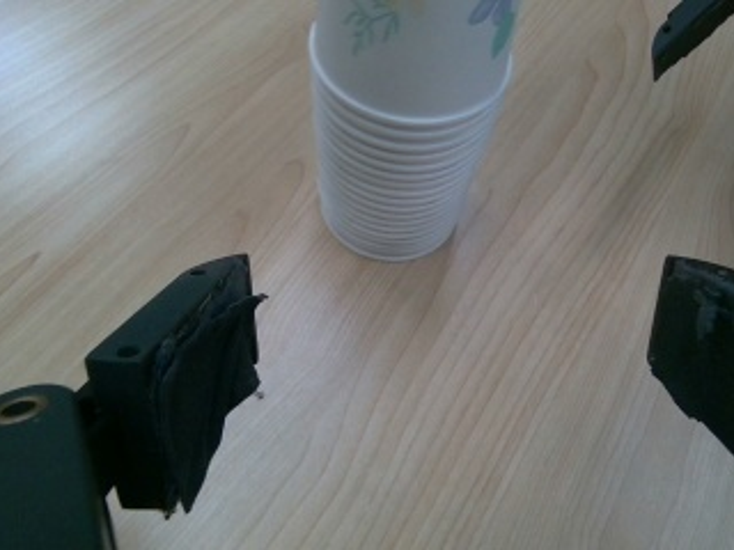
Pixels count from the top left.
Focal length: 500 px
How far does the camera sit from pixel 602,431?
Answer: 211 mm
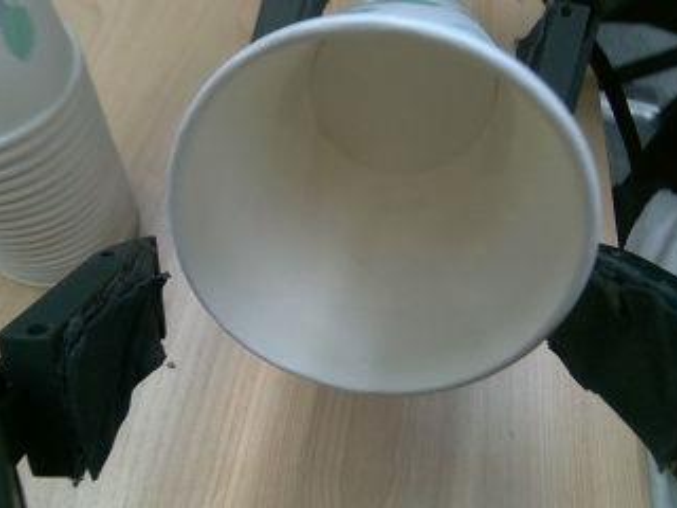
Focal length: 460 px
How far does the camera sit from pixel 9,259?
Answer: 181 mm
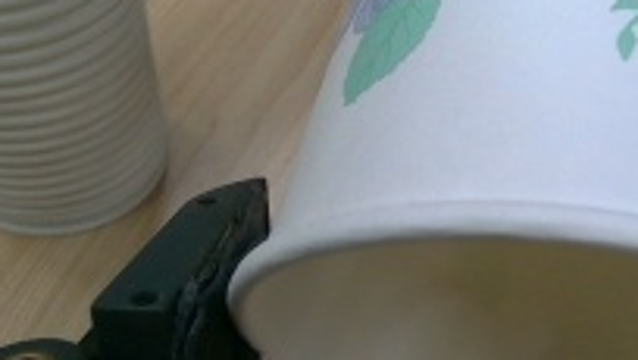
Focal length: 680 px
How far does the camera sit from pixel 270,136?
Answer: 278 mm
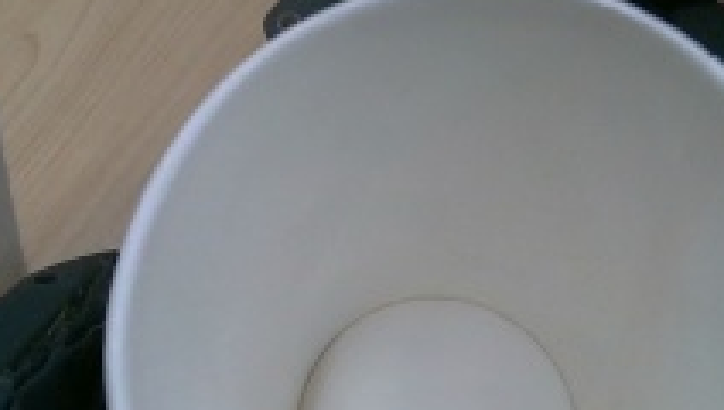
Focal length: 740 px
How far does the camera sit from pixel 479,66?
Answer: 99 mm
